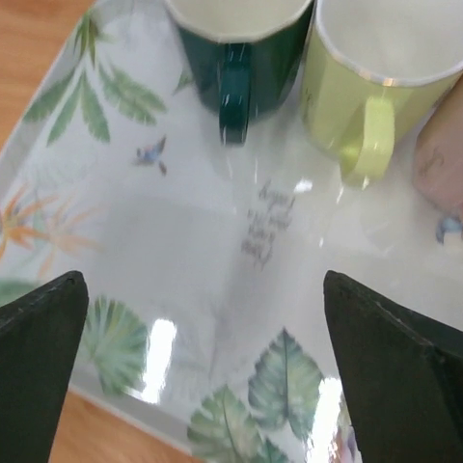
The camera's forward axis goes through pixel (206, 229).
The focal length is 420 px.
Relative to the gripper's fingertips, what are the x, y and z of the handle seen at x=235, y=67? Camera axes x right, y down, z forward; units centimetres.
(2.2, -10.6, 7.5)

